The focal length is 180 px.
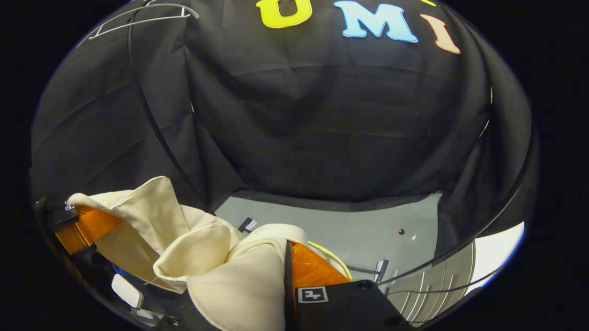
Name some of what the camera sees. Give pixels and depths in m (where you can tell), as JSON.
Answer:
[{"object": "white slatted hamper wall", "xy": [434, 284]}, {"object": "grey floor", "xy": [367, 227], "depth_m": 0.737}]

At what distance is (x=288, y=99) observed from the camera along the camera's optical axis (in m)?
0.677

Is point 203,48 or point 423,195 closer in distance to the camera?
point 203,48

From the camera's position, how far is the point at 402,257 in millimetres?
549

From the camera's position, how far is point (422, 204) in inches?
30.47

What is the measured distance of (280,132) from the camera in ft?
2.517

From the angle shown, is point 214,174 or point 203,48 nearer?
point 203,48

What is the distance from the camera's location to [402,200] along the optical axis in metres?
0.828

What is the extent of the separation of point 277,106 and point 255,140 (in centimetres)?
22.4

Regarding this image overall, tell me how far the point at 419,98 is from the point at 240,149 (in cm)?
92.4

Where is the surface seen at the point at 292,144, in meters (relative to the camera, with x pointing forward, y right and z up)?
(0.790, -0.007, 0.108)

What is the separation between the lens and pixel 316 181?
88.1 centimetres

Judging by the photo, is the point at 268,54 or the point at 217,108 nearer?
the point at 268,54

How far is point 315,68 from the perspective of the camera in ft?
1.922

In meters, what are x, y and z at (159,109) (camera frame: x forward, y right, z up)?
(0.584, -0.628, 0.306)

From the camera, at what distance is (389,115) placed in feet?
2.053

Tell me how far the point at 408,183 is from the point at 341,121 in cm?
54.5

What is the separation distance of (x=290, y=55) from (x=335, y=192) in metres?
0.780
